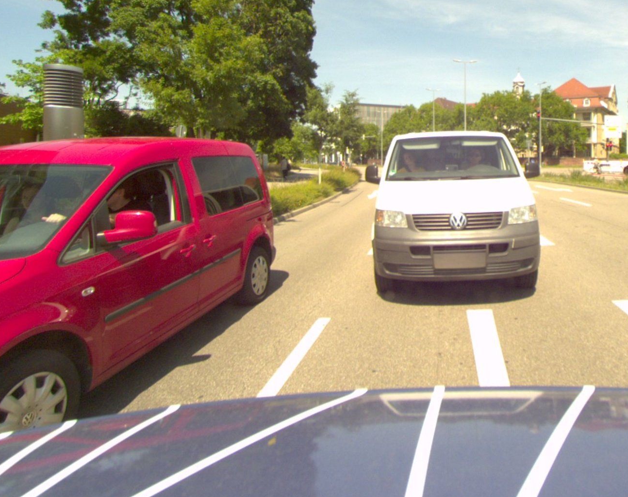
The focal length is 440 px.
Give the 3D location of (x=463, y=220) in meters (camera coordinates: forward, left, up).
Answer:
(4.18, -1.47, 0.25)

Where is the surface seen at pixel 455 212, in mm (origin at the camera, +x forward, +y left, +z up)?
(4373, -1448, 344)

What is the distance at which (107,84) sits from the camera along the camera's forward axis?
36.7m

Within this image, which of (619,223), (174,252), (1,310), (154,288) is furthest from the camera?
(619,223)

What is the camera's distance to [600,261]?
6.20m

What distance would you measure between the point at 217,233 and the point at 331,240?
559cm

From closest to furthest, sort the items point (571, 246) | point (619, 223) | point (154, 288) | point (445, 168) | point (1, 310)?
point (1, 310) < point (154, 288) < point (445, 168) < point (571, 246) < point (619, 223)

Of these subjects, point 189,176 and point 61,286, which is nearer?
point 61,286

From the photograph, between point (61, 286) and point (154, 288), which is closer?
point (61, 286)

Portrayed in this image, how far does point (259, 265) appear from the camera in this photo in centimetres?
555

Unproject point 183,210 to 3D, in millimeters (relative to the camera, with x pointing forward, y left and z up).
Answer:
(4123, 1014, 344)

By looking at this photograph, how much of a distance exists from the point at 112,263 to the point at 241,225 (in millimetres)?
1907

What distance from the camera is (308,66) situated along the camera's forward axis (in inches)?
1225

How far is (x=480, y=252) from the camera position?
4.11 meters

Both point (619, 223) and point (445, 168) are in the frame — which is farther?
point (619, 223)

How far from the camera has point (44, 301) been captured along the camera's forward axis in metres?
2.96

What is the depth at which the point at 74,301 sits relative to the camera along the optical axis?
3.10 meters

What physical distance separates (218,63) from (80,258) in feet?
23.7

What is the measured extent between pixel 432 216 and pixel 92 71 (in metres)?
34.2

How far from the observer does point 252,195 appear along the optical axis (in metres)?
5.59

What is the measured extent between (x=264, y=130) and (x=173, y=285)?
33275 millimetres

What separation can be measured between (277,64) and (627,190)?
73.3ft

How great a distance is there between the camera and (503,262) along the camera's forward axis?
4070mm
